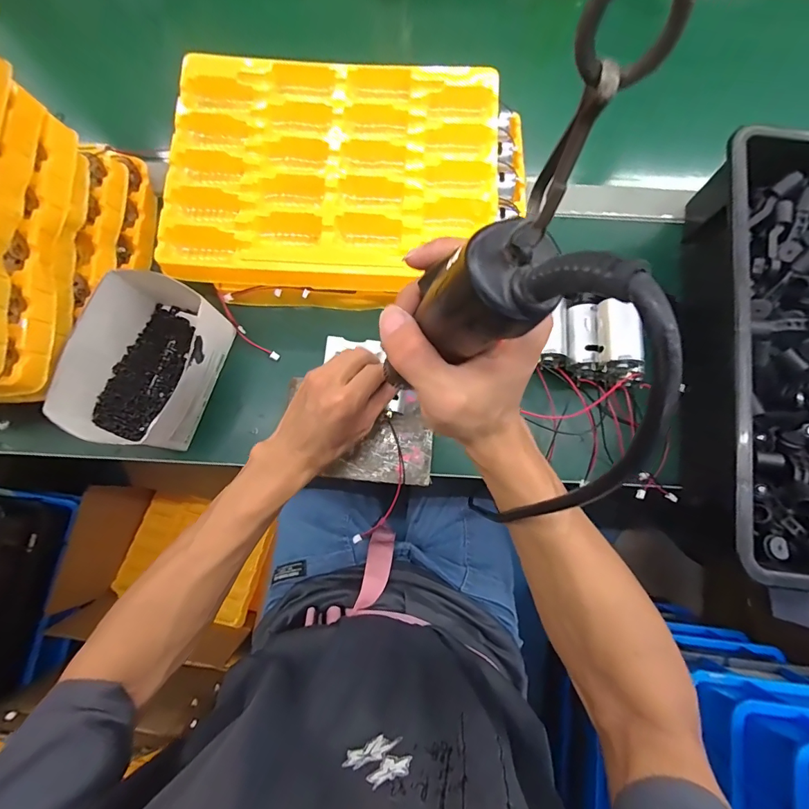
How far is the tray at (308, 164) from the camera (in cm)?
43.8
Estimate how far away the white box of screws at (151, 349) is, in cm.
40.3
